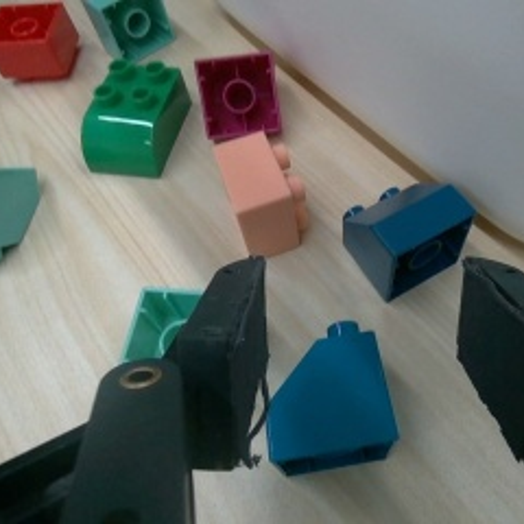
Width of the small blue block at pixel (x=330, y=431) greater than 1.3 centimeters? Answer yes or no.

Yes.

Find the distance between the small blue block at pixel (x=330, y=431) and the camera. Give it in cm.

Around 11.4 centimeters.

